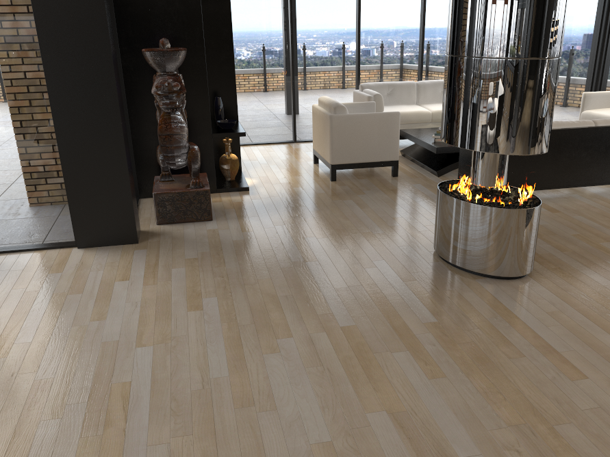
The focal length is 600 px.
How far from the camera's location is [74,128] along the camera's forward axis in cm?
477

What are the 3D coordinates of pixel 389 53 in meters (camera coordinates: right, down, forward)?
(1.26, -2.59, 9.18)

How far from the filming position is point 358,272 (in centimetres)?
444

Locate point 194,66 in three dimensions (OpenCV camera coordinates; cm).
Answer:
(-110, -161, 618)

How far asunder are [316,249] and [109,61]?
2119mm

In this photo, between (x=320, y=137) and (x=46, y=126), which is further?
(x=320, y=137)

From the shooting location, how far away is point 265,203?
620cm

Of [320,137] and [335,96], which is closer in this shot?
[320,137]

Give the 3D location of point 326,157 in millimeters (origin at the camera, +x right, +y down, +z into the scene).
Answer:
(255, -823, 7069)

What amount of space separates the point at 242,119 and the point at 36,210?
4486 mm

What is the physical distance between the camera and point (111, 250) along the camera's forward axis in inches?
197

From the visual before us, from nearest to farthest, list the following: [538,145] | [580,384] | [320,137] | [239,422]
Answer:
[239,422], [580,384], [538,145], [320,137]

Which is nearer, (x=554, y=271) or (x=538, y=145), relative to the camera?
(x=538, y=145)

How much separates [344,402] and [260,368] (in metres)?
0.55

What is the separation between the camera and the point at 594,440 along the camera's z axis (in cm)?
257

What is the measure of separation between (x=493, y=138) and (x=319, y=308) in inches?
62.7

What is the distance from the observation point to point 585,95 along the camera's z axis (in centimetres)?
829

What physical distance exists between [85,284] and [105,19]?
1.95m

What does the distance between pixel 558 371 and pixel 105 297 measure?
9.49 ft

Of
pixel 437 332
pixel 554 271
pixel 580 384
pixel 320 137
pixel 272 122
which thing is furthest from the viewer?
pixel 272 122

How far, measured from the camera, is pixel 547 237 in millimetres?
5047

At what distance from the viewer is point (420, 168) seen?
7.50 metres

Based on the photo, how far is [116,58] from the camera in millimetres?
4936
